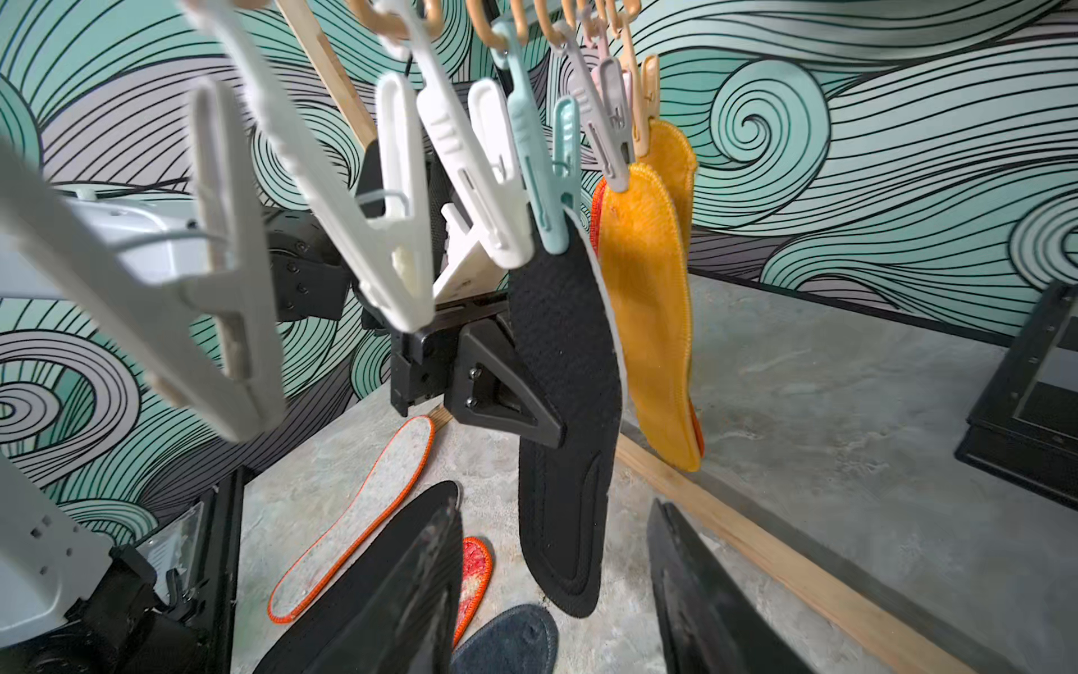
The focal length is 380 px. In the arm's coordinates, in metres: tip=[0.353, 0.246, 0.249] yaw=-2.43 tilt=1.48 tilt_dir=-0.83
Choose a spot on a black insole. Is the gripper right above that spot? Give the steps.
Black insole: at (566, 409)
Where the gripper would land: below the image
Gap right in the image: about -0.006 m
Gap up in the image: about 0.090 m
Image right, in the arm's axes = (cos(yaw), sin(yaw)) = (cos(-2.43), sin(-2.43)) = (-0.757, -0.653)
Image up, in the arm's axes = (-sin(yaw), cos(yaw)) = (0.653, -0.757)
Move = gap right * image right + gap up * image up = -0.006 * (-0.757, -0.653) + 0.090 * (0.653, -0.757) = (0.063, -0.064) m
Goal = tip + move = (0.353, 0.246) + (0.063, -0.064) = (0.416, 0.182) m
Length of the move = sqrt(0.063^2 + (-0.064)^2) = 0.090 m
Lined up (within 0.02 m)? 0.090 >= 0.02, so no
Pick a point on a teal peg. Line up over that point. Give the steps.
Teal peg: at (548, 176)
Where the gripper would land: below the image
Gap right in the image: about 0.020 m
Gap up in the image: about 0.101 m
Image right, in the arm's axes = (cos(yaw), sin(yaw)) = (cos(-2.43), sin(-2.43)) = (-0.757, -0.653)
Image up, in the arm's axes = (-sin(yaw), cos(yaw)) = (0.653, -0.757)
Move = gap right * image right + gap up * image up = 0.020 * (-0.757, -0.653) + 0.101 * (0.653, -0.757) = (0.051, -0.090) m
Goal = tip + move = (0.353, 0.246) + (0.051, -0.090) = (0.404, 0.156) m
Length of the move = sqrt(0.051^2 + (-0.090)^2) = 0.103 m
Lined up already (within 0.02 m)? 0.103 >= 0.02, so no
